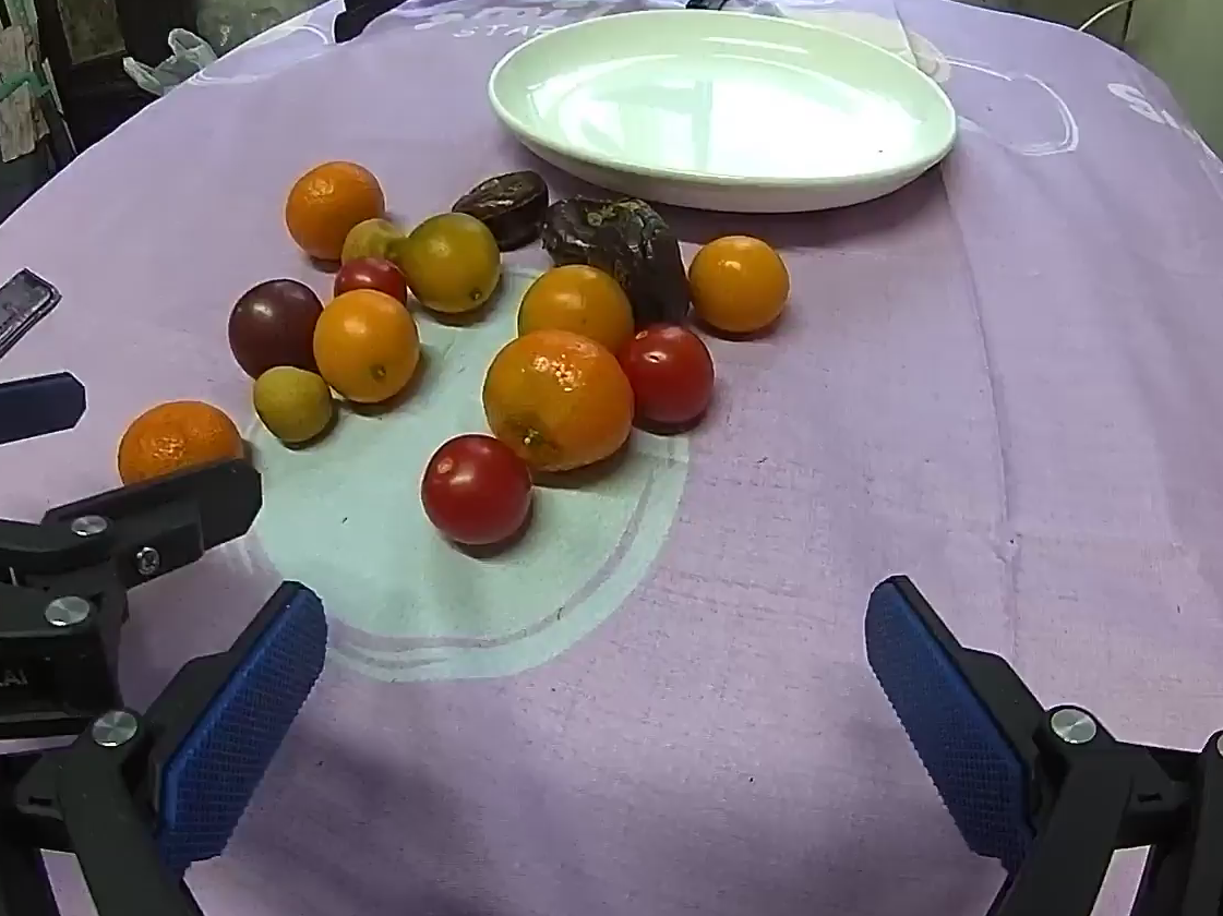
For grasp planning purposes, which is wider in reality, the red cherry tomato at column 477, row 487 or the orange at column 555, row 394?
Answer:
orange
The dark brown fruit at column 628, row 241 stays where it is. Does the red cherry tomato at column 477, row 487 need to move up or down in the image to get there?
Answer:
up
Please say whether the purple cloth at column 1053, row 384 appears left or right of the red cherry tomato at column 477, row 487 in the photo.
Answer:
right
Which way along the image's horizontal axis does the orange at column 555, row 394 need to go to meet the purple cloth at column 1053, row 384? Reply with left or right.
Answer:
right
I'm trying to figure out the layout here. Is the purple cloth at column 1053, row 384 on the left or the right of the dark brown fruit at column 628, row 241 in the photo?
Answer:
right
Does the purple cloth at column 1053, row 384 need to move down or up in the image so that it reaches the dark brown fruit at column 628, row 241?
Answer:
up
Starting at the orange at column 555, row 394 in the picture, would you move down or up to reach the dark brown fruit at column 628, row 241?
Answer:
up
